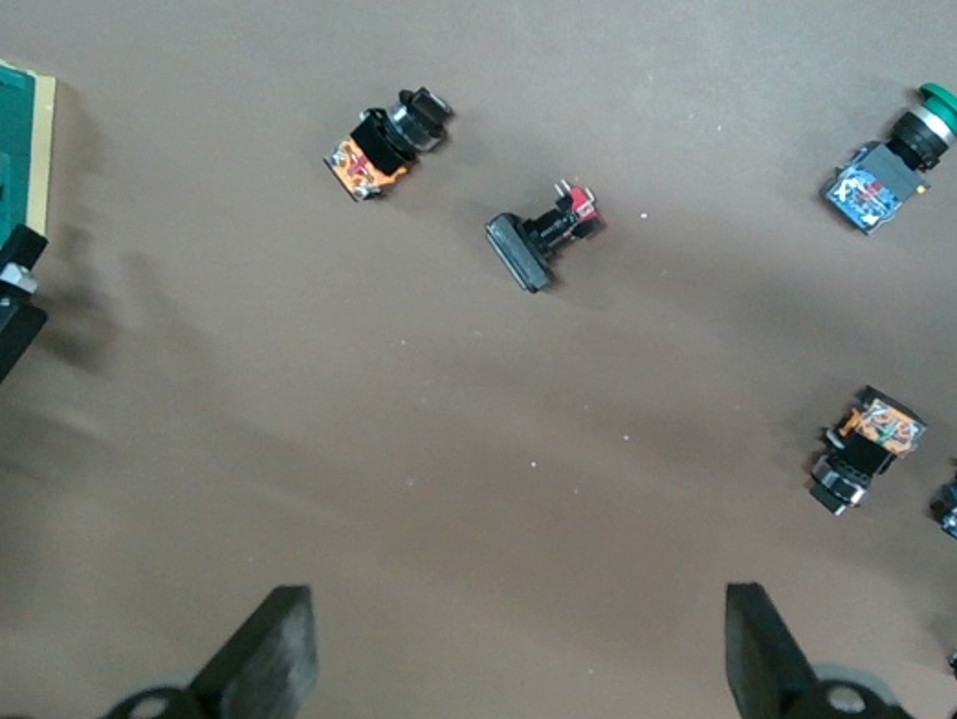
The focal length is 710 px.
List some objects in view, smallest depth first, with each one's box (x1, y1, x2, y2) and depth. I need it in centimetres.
black plastic part: [887, 112, 948, 171], 37.1 cm
black plastic part: [486, 213, 552, 293], 41.8 cm

